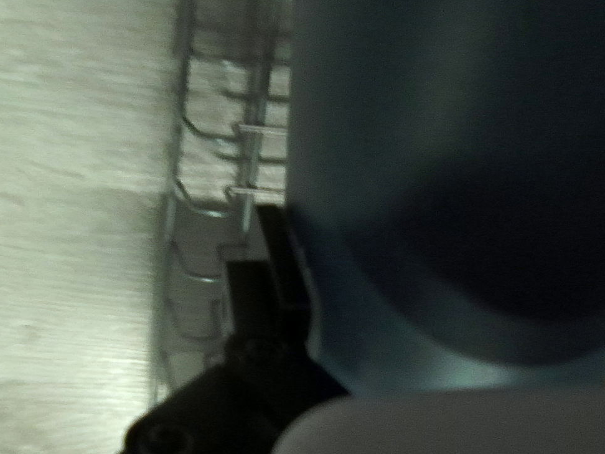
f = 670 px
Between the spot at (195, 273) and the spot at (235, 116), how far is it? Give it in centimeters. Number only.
7.1
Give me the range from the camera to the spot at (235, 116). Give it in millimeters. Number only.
277
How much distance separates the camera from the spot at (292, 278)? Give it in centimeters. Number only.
12.7
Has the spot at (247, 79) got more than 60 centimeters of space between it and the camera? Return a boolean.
false
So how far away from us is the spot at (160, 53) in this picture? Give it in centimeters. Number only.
26.2
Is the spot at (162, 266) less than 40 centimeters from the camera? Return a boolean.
true
